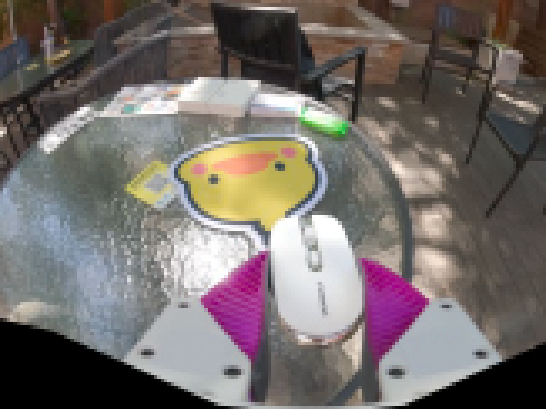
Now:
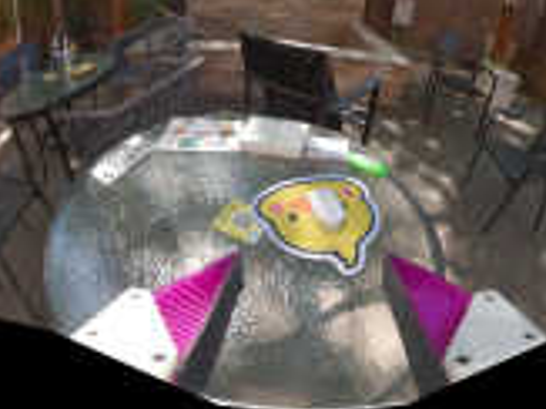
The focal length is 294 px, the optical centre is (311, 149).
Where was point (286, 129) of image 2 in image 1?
[232, 87]
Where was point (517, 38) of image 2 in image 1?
[519, 19]
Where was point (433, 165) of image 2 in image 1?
[432, 144]
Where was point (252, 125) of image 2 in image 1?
[197, 86]
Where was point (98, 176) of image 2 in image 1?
[42, 146]
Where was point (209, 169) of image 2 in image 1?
[144, 132]
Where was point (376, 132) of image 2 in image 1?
[370, 109]
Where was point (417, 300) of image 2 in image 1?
on the gripper
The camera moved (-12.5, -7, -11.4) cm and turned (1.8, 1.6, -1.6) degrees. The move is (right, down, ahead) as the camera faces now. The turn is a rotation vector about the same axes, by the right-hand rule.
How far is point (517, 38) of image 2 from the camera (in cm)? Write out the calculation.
Same point in image 1: (519, 19)
Lens distortion: too large to triangulate
Depth by eye ≈ 414.8 cm
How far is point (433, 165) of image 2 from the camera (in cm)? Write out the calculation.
Same point in image 1: (432, 144)
Lens distortion: too large to triangulate
Depth by eye ≈ 199.4 cm
